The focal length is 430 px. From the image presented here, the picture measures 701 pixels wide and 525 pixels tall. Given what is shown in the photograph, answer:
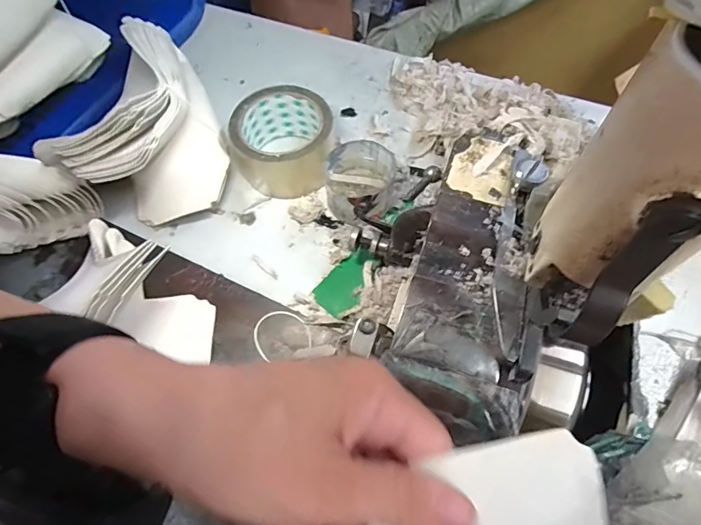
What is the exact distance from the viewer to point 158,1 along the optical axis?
51.4cm

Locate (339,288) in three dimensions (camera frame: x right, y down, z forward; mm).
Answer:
(-10, 25, 403)

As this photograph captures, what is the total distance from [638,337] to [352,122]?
368 millimetres

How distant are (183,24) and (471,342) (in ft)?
1.78

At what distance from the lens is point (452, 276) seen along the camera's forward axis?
257 millimetres

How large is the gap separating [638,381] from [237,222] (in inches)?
14.21

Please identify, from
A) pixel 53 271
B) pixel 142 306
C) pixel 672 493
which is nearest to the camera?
pixel 672 493

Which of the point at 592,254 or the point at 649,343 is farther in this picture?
the point at 649,343

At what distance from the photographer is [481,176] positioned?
28.6 cm

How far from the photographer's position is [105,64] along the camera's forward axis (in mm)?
494

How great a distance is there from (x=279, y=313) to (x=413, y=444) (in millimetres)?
253

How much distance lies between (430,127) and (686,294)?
296 millimetres

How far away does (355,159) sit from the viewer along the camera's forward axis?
0.44m

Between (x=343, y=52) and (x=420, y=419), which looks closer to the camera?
(x=420, y=419)

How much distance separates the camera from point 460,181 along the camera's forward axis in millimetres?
284

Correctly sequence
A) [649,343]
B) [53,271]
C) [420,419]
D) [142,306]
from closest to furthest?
[420,419] < [649,343] < [142,306] < [53,271]

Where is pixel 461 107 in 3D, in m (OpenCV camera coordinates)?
(0.125, -0.172, 0.470)

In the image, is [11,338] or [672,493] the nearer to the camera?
[11,338]

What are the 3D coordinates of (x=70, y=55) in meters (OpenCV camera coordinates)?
(-0.287, -0.214, 0.449)

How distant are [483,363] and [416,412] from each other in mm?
83

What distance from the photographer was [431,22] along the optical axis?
792 mm

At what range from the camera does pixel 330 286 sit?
0.41 metres

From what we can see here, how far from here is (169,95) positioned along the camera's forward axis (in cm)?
36.5
